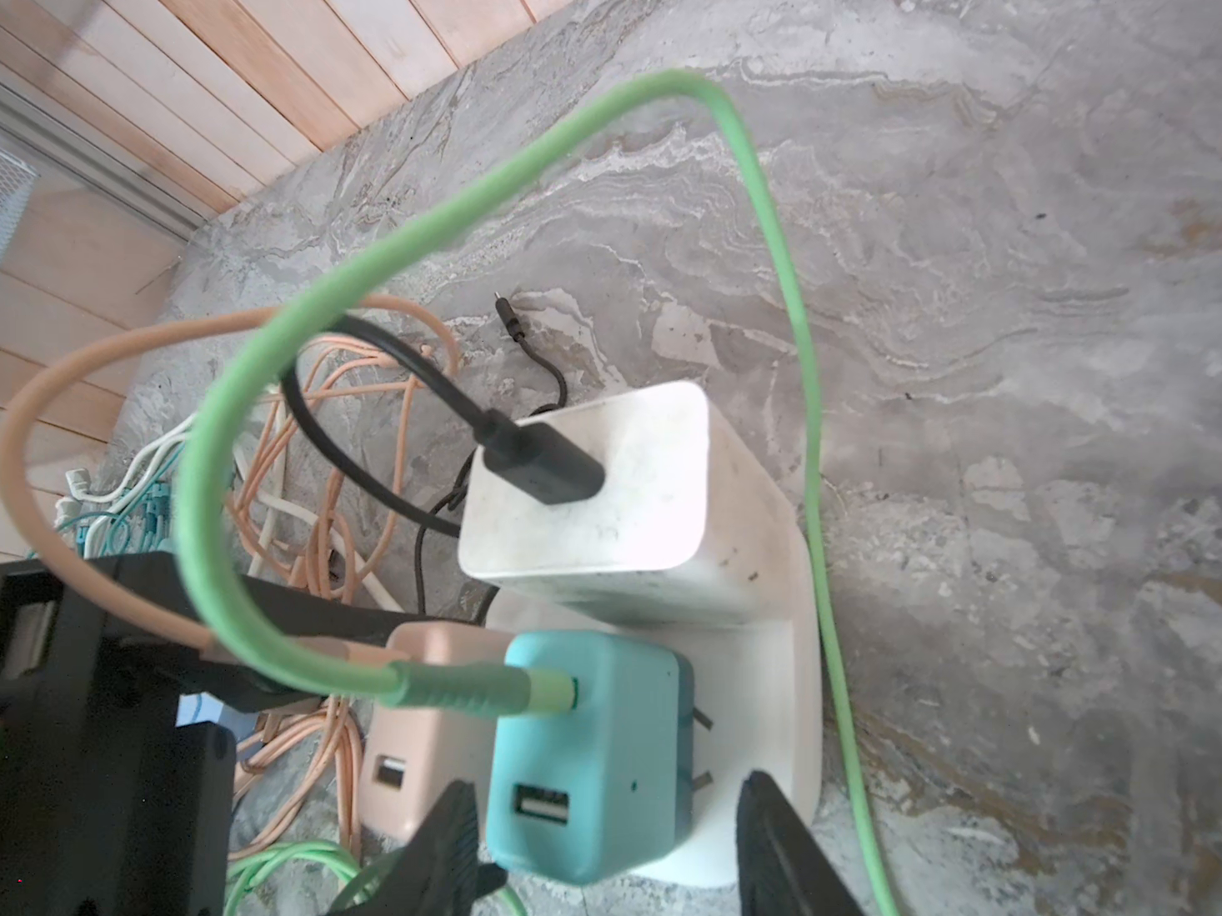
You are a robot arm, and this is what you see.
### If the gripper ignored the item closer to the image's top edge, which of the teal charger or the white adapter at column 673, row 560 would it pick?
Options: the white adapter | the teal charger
the teal charger

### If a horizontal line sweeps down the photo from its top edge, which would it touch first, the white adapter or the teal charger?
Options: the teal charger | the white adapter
the white adapter

